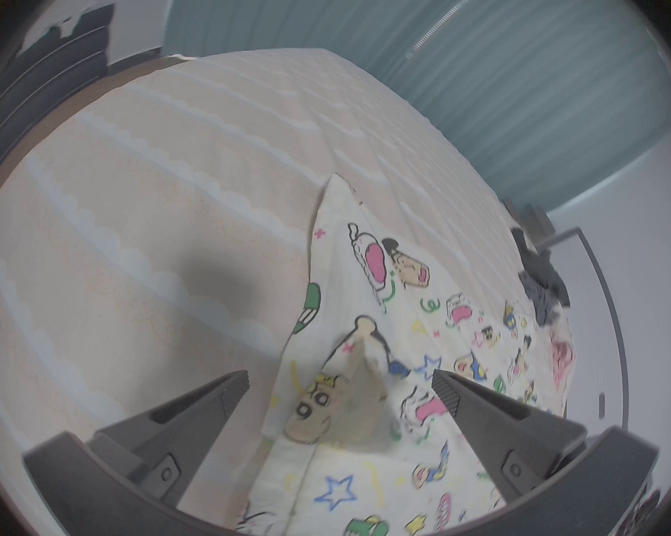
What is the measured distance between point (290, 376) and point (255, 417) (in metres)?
0.031

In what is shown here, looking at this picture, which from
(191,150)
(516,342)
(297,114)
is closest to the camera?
(191,150)

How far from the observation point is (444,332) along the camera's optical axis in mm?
173

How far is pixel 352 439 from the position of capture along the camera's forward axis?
90 mm

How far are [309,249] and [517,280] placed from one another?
69.8cm

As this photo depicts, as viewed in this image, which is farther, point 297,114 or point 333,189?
point 297,114

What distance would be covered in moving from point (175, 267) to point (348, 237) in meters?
0.115

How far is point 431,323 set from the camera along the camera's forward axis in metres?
0.170

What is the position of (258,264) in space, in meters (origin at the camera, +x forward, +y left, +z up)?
(0.128, 0.051, 0.002)

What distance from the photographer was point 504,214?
32.78 inches

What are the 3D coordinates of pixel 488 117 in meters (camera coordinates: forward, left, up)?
(0.852, -0.947, 0.953)

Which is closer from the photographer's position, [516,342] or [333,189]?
[333,189]

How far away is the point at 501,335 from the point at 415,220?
234mm

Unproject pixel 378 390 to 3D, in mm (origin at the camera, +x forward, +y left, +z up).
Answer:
(103, -25, -72)

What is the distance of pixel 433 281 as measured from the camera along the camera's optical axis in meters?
0.188

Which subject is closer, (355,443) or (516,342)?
(355,443)

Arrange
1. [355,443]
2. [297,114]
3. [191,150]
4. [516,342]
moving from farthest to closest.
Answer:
1. [516,342]
2. [297,114]
3. [191,150]
4. [355,443]

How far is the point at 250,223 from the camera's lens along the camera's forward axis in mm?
137

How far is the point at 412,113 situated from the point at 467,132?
2.251ft

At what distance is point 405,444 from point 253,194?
210mm

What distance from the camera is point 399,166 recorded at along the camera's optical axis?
0.310 meters

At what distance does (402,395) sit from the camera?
0.104 meters

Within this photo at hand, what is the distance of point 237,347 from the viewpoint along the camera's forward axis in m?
0.101
